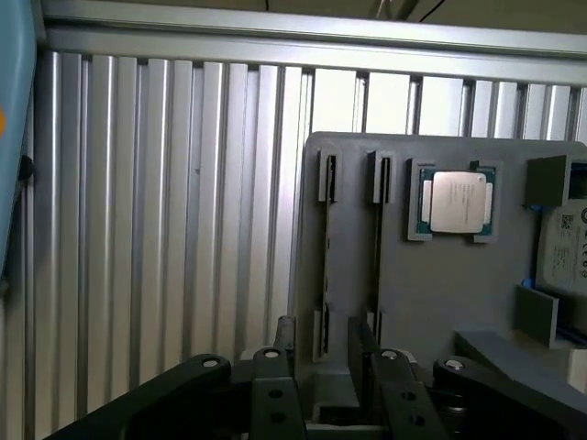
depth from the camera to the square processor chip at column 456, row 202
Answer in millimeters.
248 millimeters.

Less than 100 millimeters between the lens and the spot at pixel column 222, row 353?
no

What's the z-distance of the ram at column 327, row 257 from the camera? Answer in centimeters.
26.2 centimeters, roughly.

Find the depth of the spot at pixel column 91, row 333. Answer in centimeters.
Its depth is about 27.2 centimeters.

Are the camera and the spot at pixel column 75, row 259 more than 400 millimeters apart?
no

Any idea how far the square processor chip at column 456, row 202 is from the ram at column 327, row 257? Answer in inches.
Close to 3.8 inches.

